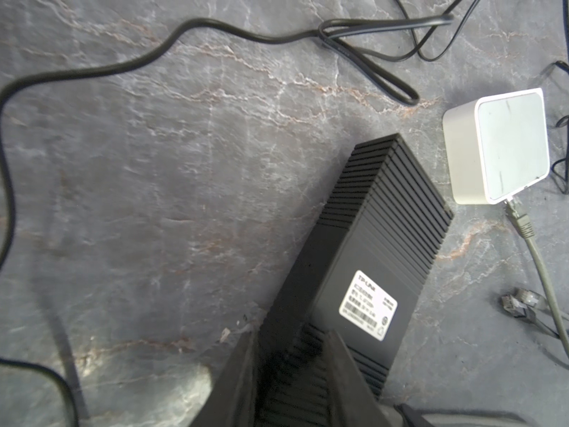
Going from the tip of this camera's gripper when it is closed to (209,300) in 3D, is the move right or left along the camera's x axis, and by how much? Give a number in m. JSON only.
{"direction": "left", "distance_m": 0.034}

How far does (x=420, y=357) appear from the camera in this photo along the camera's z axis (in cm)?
17.1

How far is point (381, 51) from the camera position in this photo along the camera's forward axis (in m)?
0.151

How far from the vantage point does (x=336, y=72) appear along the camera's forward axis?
137 mm

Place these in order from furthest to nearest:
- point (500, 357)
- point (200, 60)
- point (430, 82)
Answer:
point (500, 357)
point (430, 82)
point (200, 60)

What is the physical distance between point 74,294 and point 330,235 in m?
0.103

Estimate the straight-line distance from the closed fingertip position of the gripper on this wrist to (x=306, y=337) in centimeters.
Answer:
1.0

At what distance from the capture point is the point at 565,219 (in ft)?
0.901

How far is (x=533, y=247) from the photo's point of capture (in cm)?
21.2

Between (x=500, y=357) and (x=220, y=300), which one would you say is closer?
(x=220, y=300)

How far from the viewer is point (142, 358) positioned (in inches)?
3.92

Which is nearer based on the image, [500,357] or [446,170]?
[446,170]

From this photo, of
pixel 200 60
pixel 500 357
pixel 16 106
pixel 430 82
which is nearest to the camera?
pixel 16 106

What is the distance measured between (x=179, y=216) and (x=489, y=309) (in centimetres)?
25.8

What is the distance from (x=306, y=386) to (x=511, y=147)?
0.210 meters

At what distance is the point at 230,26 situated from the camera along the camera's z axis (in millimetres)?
111

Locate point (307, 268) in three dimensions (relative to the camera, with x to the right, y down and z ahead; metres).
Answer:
(0.010, 0.023, 0.110)

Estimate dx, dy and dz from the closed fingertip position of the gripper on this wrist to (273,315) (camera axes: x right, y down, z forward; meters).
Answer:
(-0.005, -0.006, 0.016)

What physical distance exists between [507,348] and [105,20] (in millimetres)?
358

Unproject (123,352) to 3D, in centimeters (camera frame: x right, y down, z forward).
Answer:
(-6.4, 5.2, 9.7)

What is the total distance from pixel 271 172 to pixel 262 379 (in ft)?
0.279

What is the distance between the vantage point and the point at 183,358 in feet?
0.348

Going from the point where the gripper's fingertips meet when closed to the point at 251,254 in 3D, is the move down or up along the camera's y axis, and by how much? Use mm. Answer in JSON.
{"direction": "up", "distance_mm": 31}

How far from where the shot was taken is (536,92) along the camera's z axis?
194 millimetres

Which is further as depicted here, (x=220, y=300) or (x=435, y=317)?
(x=435, y=317)

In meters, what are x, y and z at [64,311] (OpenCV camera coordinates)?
(-0.081, 0.034, 0.089)

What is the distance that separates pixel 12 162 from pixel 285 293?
0.360 feet
